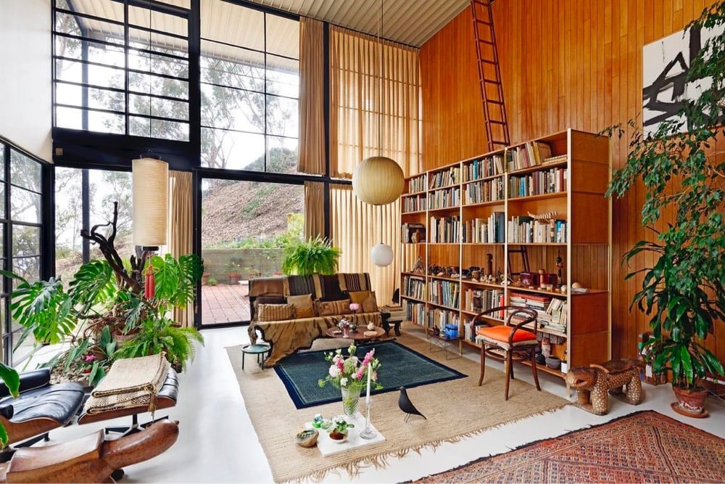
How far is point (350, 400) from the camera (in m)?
2.643
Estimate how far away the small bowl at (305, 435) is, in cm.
243.4
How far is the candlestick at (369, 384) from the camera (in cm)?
252.7
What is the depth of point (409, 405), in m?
2.658
